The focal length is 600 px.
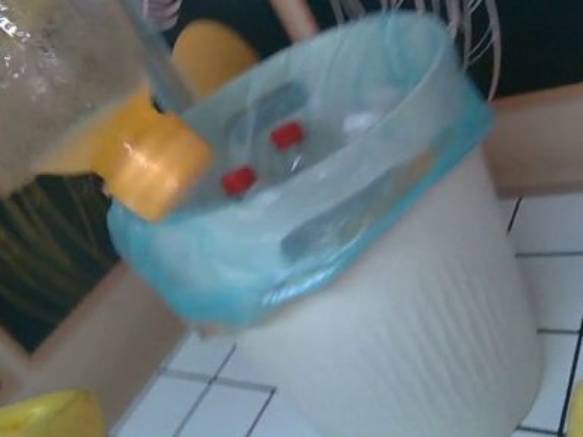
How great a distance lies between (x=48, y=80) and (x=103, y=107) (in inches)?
0.61

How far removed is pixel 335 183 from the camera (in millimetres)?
315

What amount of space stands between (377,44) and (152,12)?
477 millimetres

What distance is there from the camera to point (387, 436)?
0.441 metres

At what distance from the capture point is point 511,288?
437 millimetres

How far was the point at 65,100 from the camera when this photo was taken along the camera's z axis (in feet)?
0.527

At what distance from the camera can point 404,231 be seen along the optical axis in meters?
0.341

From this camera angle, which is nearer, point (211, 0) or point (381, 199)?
point (381, 199)

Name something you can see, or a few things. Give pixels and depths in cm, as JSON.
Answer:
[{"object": "cream bin", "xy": [395, 329], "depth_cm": 37.6}]

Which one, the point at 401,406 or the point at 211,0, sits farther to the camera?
the point at 211,0

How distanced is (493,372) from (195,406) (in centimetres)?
37.8

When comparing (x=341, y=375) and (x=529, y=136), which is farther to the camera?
(x=529, y=136)

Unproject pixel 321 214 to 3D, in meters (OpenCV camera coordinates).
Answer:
(0.016, -0.002, 0.320)

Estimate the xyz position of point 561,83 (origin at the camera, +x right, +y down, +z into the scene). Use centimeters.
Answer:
(29.0, -14.5, 62.0)

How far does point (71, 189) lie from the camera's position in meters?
0.798

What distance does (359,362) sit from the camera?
0.389 meters

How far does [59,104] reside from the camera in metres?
0.161

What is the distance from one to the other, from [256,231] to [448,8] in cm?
42.4
